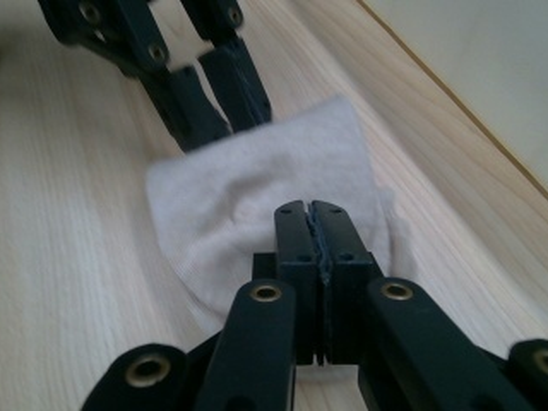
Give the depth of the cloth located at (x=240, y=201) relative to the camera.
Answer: 11.6 cm
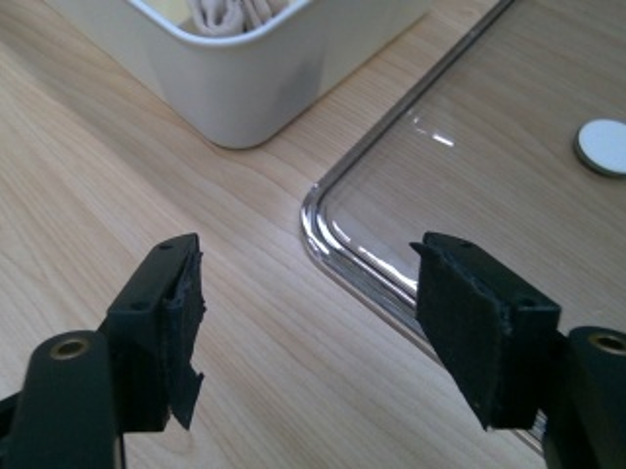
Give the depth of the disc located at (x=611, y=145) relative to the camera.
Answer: 23.7 cm
